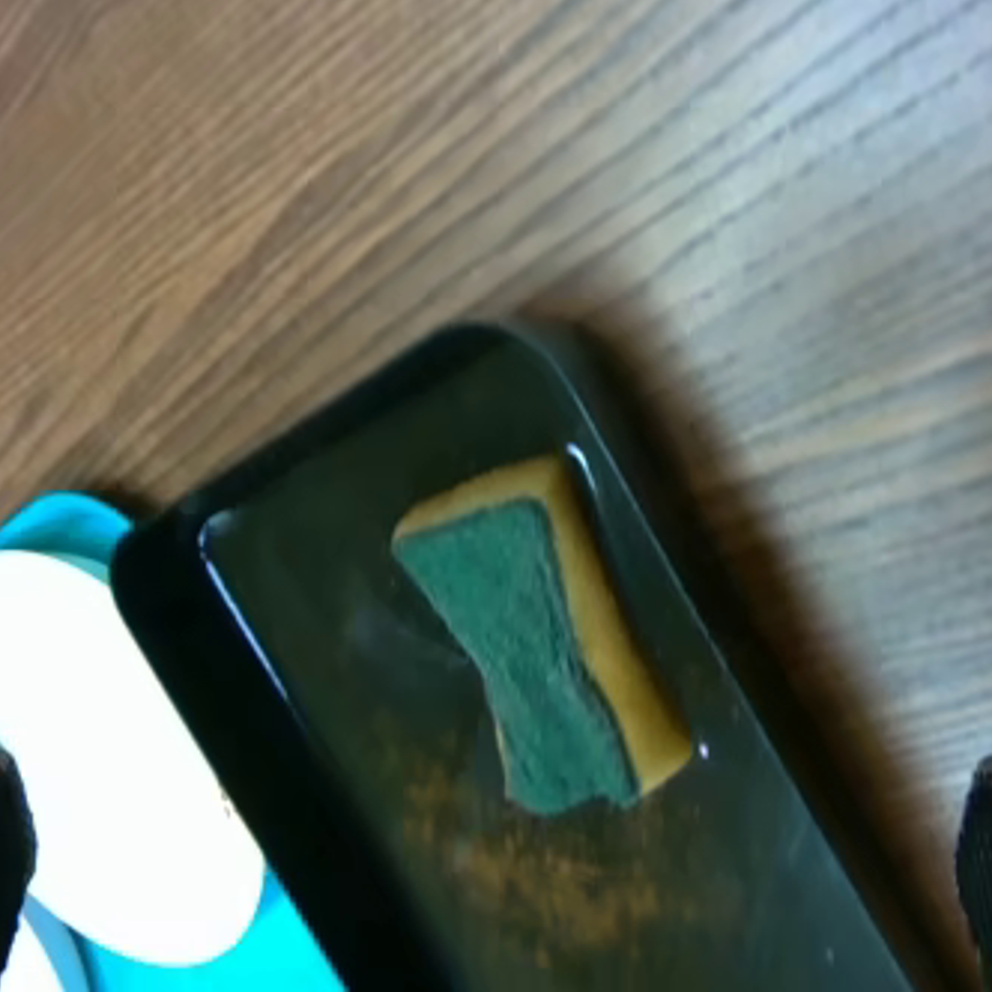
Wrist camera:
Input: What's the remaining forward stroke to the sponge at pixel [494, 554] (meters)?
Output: 0.150 m
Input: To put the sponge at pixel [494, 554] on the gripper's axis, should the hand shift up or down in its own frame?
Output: down
